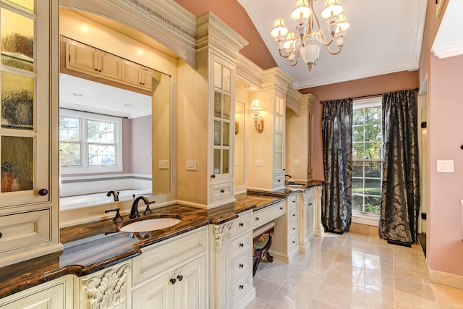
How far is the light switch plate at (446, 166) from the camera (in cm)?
231.2
